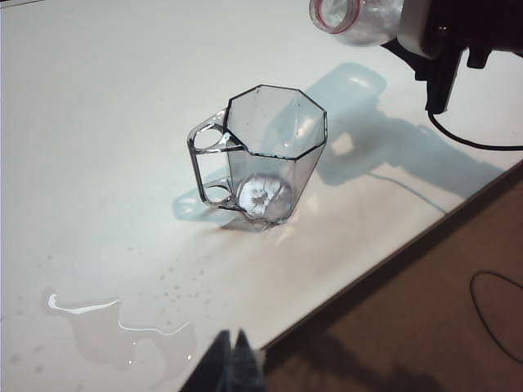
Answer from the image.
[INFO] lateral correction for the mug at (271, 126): Right 0.4 inches.
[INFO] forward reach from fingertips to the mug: 10.0 inches.
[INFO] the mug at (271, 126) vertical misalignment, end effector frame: Down 1.0 inches.
